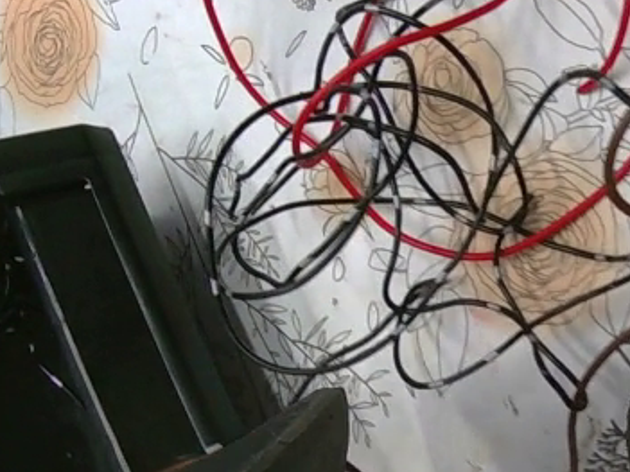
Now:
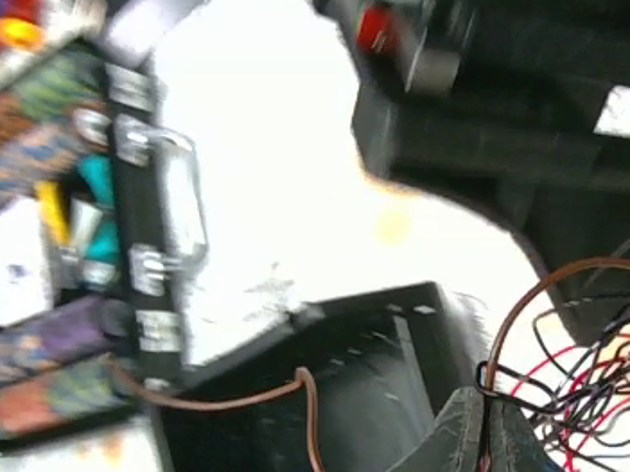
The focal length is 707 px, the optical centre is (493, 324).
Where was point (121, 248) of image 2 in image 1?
out of view
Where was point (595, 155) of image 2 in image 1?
moved
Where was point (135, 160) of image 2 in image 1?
out of view
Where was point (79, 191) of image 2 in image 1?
out of view
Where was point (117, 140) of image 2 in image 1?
out of view
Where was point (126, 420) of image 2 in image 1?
out of view
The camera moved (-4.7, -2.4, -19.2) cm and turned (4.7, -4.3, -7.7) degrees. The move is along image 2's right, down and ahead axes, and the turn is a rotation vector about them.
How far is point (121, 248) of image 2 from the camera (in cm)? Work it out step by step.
In image 1: out of view, so can't triangulate
Depth ≈ 48.1 cm
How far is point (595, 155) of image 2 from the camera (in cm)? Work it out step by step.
In image 1: it moved, so can't triangulate
Depth ≈ 15.5 cm
